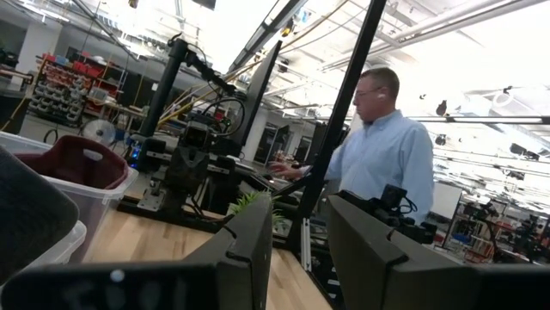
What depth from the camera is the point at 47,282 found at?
36 mm

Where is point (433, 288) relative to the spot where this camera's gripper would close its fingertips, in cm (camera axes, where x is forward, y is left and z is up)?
(-6.2, -1.7, -0.3)

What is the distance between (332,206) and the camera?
3.86 inches

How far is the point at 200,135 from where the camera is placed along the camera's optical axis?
1.929 feet

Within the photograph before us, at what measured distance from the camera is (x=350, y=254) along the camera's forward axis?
82mm

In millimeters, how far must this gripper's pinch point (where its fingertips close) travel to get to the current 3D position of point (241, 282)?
61

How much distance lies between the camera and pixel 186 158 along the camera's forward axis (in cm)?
56.2

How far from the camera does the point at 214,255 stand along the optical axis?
2.43 inches

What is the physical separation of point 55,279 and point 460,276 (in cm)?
5.7

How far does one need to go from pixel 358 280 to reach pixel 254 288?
3.0cm

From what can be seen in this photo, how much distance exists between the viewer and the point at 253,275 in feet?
0.204

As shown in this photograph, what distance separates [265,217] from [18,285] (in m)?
0.056

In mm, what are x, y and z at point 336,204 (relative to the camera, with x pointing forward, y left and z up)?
(97, -21, -16)

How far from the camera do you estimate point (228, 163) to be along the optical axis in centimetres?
61.5

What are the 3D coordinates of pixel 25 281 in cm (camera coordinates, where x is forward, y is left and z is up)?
(3.6, 3.3, -1.6)

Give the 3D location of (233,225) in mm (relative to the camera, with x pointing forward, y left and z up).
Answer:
(78, 12, -19)

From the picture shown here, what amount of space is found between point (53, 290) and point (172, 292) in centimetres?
1.6

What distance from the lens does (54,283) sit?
0.118 ft

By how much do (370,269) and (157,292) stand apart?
5.2 cm
